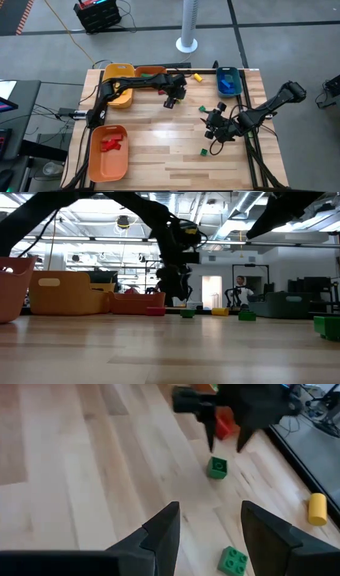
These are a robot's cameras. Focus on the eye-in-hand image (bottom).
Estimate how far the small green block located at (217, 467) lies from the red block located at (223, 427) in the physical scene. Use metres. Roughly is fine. approximately 0.11 m
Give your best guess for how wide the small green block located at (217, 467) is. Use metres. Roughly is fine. approximately 0.04 m
